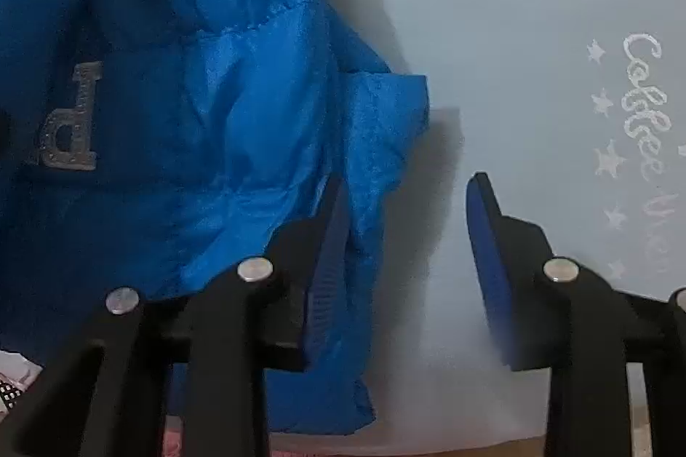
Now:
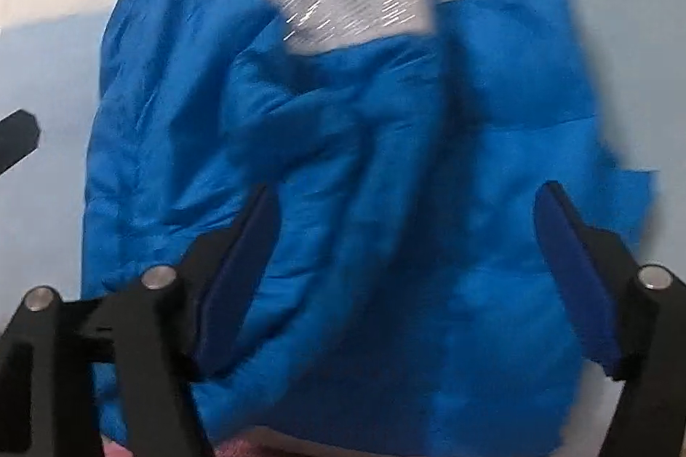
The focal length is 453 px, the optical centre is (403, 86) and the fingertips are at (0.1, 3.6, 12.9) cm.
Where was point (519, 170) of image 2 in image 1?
[234, 77]
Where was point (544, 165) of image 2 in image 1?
[261, 69]
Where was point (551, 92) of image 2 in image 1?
out of view
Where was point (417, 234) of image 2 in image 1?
[133, 156]
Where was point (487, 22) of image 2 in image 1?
out of view
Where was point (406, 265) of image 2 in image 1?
[120, 189]
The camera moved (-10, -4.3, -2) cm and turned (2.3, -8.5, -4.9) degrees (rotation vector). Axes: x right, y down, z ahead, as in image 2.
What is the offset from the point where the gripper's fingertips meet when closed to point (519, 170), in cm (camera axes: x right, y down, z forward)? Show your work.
Same point in image 1: (234, 77)
Lens distortion: small
Corrected for the turn = (234, 77) rotated by (-2.3, 8.5, 4.9) degrees = (308, 84)
Shift in x = 308 - 519 = -211 px
Pixels from centre = 308 - 403 = -95 px
Depth = (focal length * move right - pixels from centre * move ahead) / shift = (453 * (-10) - (-95) * (-2)) / (-211) = (-4530 - 190) / (-211) = -4720 / (-211) = 22.4 cm
Right of the camera: about 5.9 cm
Down from the camera: about 4.3 cm
From the fingertips = (right, down, depth) - fingertips = (5.9, 4.3, 22.4) - (0.1, 3.6, 12.9) = (5.8, 0.7, 9.5) cm
Between the fingers? no
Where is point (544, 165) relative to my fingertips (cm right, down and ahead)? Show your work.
Same point in image 1: (261, 69)
Lens distortion: small
Corrected for the turn = (261, 69) rotated by (-2.3, 8.5, 4.9) degrees = (333, 79)
Shift in x = 333 - 544 = -211 px
Pixels from centre = 333 - 403 = -70 px
Depth = (focal length * move right - pixels from centre * move ahead) / shift = (453 * (-10) - (-70) * (-2)) / (-211) = (-4530 - 140) / (-211) = -4670 / (-211) = 22.1 cm
Right of the camera: about 7.2 cm
Down from the camera: about 4.0 cm
From the fingertips = (right, down, depth) - fingertips = (7.2, 4.0, 22.1) - (0.1, 3.6, 12.9) = (7.1, 0.4, 9.2) cm
Between the fingers? no
